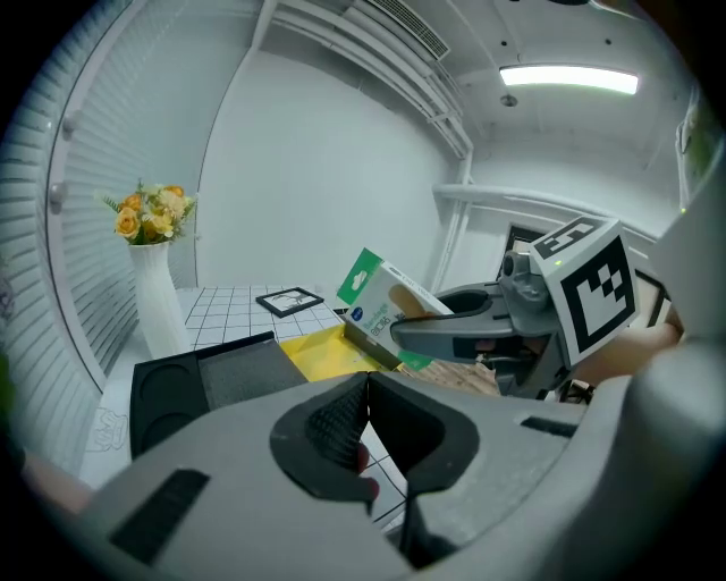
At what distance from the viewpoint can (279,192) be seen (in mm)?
1222

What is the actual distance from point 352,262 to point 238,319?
5.336ft

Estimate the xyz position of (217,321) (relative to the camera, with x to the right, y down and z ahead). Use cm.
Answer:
(-41.5, 9.0, 39.3)

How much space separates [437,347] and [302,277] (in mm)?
1686

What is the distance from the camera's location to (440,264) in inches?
108.28

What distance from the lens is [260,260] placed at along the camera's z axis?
1321mm

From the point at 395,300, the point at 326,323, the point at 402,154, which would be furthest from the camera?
the point at 402,154

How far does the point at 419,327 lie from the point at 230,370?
281mm

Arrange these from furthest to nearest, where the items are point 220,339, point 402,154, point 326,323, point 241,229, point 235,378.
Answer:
point 402,154
point 241,229
point 326,323
point 220,339
point 235,378

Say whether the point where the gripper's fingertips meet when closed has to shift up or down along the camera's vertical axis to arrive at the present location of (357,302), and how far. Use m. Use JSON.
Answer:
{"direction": "up", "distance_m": 0.041}

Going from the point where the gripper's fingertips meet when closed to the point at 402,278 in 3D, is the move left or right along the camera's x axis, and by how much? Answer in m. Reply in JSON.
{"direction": "right", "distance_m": 0.025}

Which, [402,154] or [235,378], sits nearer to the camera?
[235,378]

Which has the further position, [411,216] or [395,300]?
[411,216]

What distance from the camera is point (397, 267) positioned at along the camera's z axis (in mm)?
2486

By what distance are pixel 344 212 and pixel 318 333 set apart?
1584mm

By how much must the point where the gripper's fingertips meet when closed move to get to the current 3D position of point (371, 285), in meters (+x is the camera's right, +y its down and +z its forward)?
(-0.001, -0.057, 0.047)

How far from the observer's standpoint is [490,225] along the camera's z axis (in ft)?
7.37

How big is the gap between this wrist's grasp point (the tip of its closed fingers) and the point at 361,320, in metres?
0.07

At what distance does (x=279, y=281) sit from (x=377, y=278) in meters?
1.58

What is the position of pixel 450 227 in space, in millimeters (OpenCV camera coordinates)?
(1432, -1032, 2566)

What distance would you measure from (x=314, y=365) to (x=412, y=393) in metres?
0.32

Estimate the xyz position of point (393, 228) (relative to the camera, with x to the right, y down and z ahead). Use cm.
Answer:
(38.0, -81.0, 217.1)

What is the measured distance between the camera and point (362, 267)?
0.558 feet

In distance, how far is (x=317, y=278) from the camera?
1.77 metres

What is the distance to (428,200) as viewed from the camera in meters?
2.38

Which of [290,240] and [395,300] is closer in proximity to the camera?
[395,300]

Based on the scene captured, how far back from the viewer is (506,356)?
0.10 metres
